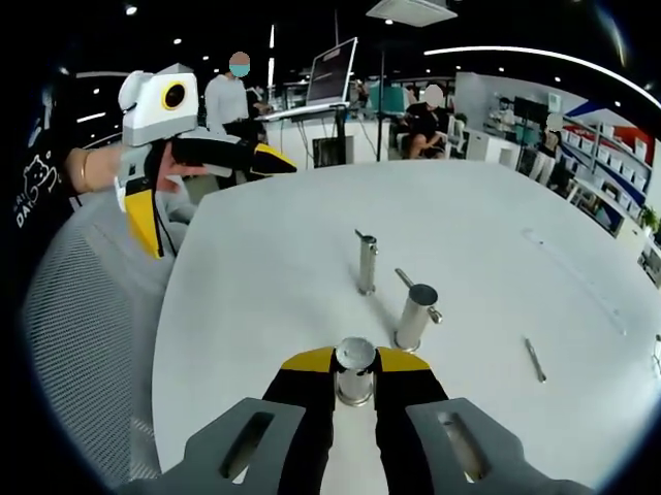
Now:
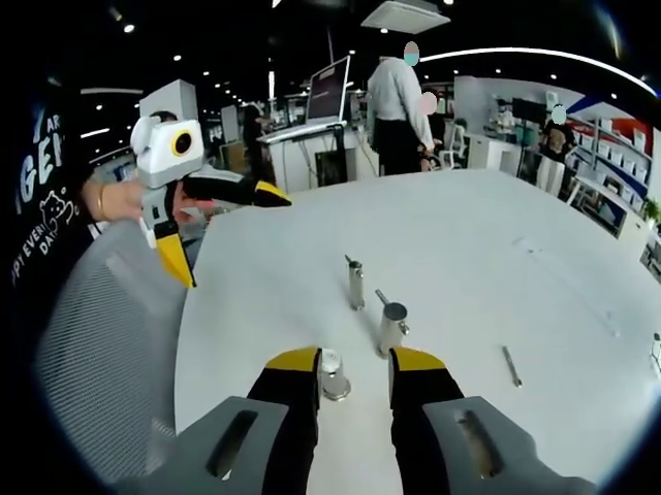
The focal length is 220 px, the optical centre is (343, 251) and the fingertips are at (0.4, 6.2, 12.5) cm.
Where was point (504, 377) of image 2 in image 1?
[527, 372]
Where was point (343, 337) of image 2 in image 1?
[352, 325]
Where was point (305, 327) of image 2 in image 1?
[306, 312]
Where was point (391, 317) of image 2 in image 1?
[419, 301]
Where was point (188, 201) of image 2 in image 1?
[176, 168]
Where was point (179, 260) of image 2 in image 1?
[146, 222]
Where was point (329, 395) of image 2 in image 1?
[347, 399]
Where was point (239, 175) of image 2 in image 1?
[236, 137]
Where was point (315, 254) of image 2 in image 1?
[319, 231]
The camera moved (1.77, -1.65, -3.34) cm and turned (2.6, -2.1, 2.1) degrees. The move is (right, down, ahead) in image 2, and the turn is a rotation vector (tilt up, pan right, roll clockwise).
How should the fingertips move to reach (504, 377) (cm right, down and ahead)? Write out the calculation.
Match in image 1: (527, 372)
Lens distortion: too large to triangulate
Depth by eye ≈ 14.7 cm
Right of the camera ≈ 16.0 cm
Down from the camera ≈ 12.7 cm
Offset = (right, down, depth) - fingertips = (16.0, 12.7, 14.7) - (0.4, 6.2, 12.5) = (15.6, 6.5, 2.2) cm
Between the fingers? no
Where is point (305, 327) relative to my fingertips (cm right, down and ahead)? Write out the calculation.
Match in image 1: (306, 312)
Lens distortion: too large to triangulate
Depth by eye ≈ 23.0 cm
Right of the camera ≈ -4.3 cm
Down from the camera ≈ 8.4 cm
Offset = (right, down, depth) - fingertips = (-4.3, 8.4, 23.0) - (0.4, 6.2, 12.5) = (-4.7, 2.2, 10.5) cm
Between the fingers? no
